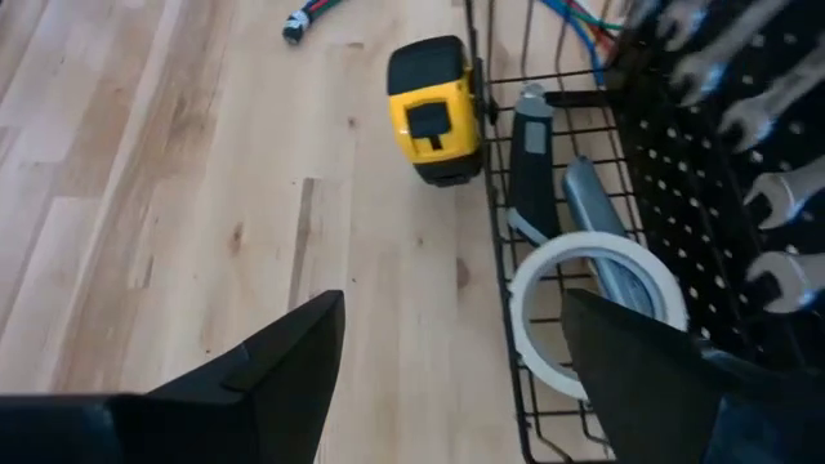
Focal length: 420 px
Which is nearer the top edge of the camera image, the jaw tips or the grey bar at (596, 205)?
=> The grey bar at (596, 205)
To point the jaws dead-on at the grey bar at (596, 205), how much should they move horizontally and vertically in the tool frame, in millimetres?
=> 116 mm right, 28 mm down
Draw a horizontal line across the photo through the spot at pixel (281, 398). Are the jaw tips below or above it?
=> Above
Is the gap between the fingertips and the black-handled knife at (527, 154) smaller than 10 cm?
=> No
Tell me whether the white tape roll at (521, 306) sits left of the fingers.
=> No
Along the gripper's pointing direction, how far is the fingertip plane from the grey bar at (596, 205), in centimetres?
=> 18.3 cm
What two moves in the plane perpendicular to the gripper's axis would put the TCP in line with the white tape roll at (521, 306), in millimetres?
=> 56 mm right, 78 mm down
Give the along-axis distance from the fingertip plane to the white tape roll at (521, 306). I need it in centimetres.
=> 13.2 cm
